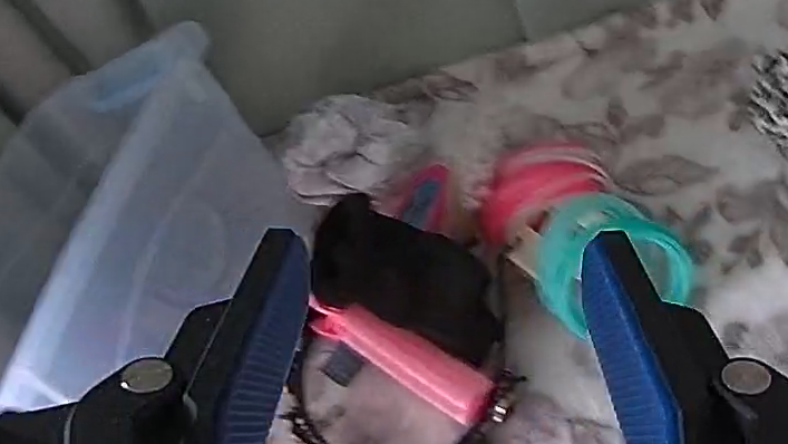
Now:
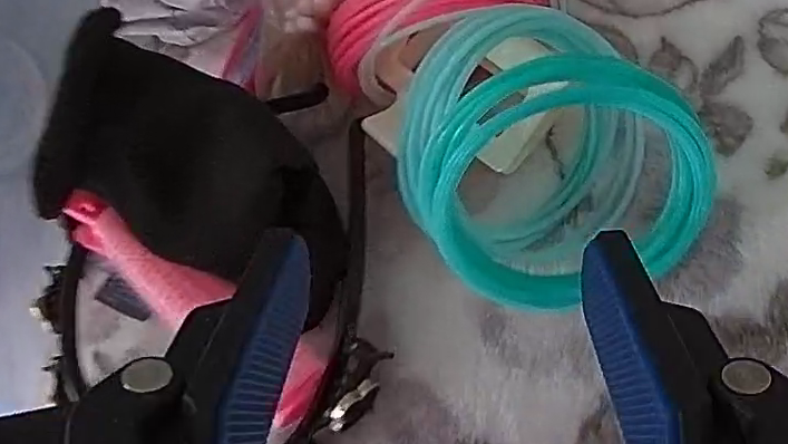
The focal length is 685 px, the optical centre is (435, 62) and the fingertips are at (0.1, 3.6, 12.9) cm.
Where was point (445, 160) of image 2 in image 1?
[563, 277]
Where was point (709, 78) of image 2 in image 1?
[691, 227]
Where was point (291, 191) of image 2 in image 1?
[483, 288]
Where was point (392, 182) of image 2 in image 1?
[528, 288]
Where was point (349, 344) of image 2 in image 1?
[503, 374]
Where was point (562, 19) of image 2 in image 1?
[614, 199]
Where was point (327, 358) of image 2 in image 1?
[490, 383]
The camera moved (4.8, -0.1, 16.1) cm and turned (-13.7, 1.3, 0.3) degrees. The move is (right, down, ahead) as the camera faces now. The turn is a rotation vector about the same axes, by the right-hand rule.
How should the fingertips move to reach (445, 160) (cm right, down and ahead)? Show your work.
Same point in image 1: (563, 277)
Lens distortion: too large to triangulate
Estimated depth: about 13.7 cm
Right of the camera = (x - centre x) * depth / focal length = (445 - 435) * 13.7 / 685 = 0.2 cm
Down from the camera = (y - centre y) * depth / focal length = (160 - 62) * 13.7 / 685 = 2.0 cm
From the fingertips = (right, down, depth) - fingertips = (0.2, 2.0, 13.7) - (0.1, 3.6, 12.9) = (0.1, -1.6, 0.8) cm
Between the fingers? maybe
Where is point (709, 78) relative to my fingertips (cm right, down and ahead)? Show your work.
Same point in image 1: (691, 227)
Lens distortion: too large to triangulate
Estimated depth: about 17.7 cm
Right of the camera: about 7.5 cm
Down from the camera: about 0.4 cm
From the fingertips = (right, down, depth) - fingertips = (7.5, 0.4, 17.7) - (0.1, 3.6, 12.9) = (7.4, -3.2, 4.8) cm
Between the fingers? no
